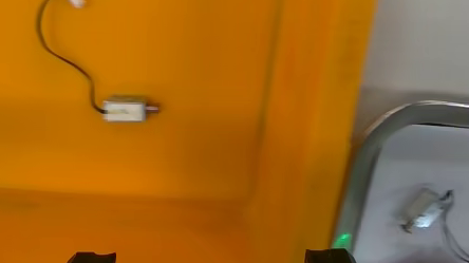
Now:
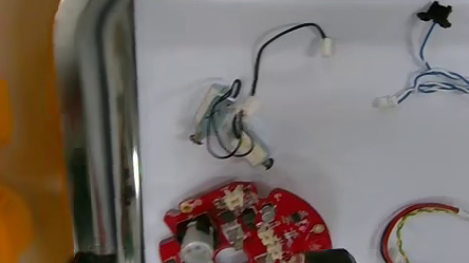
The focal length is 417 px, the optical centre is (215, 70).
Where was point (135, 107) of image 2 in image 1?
[366, 199]
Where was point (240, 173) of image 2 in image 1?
[427, 258]
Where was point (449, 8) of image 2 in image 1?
out of view
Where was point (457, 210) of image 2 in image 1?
out of view
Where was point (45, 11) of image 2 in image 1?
hidden
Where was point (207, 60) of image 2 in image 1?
[427, 171]
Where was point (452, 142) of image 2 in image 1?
out of view
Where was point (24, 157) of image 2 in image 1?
hidden
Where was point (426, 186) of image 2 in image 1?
out of view
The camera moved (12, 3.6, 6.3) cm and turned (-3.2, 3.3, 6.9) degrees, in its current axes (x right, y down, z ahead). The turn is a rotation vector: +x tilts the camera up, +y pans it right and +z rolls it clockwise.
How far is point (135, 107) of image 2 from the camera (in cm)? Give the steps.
Match in image 1: (366, 199)
Lens distortion: small
Corrected for the turn = (366, 199) rotated by (3.2, -3.3, -6.9) degrees = (350, 155)
Parallax in x = 350 - 135 = 215 px
Pixels from centre = 350 - 215 = 135 px
Depth = (focal length · move right - pixels from centre · move ahead) / parallax = (417 · 12 - 135 · 6.3) / 215 = (5004 - 850.5) / 215 = 4153.5 / 215 = 19.3 cm
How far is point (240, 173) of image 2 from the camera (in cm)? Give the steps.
Match in image 1: (427, 258)
Lens distortion: small
Corrected for the turn = (427, 258) rotated by (3.2, -3.3, -6.9) degrees = (412, 202)
Parallax in x = 412 - 240 = 172 px
Pixels from centre = 412 - 215 = 197 px
Depth = (focal length · move right - pixels from centre · move ahead) / parallax = (417 · 12 - 197 · 6.3) / 172 = (5004 - 1241.1) / 172 = 3762.9 / 172 = 21.9 cm
